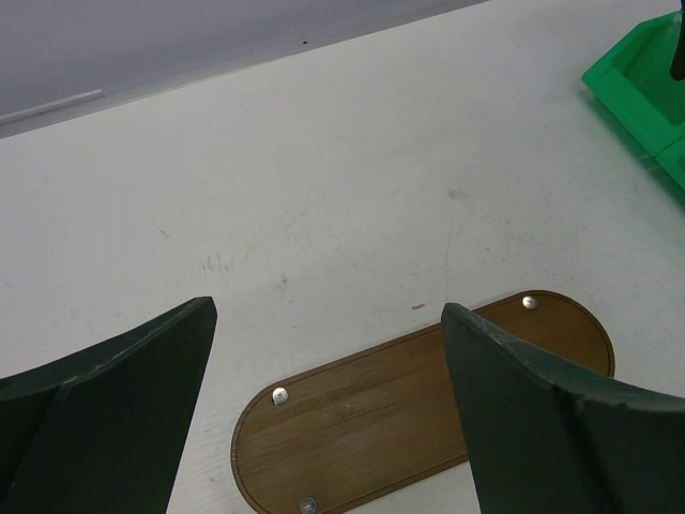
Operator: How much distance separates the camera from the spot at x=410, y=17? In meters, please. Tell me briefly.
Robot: The z-distance from the camera to the spot at x=410, y=17 is 0.554 m.
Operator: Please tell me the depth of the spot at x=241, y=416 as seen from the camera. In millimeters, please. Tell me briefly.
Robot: In camera coordinates, the spot at x=241, y=416 has a depth of 314 mm.
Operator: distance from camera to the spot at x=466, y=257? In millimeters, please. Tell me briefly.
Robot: From the viewpoint of this photo, the spot at x=466, y=257 is 398 mm away.
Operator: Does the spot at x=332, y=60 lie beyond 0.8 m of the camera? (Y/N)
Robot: N.
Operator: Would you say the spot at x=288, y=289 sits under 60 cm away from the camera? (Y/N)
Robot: Y.
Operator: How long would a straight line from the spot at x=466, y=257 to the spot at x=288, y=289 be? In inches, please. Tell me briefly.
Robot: Straight-line distance, the spot at x=466, y=257 to the spot at x=288, y=289: 6.7 in.
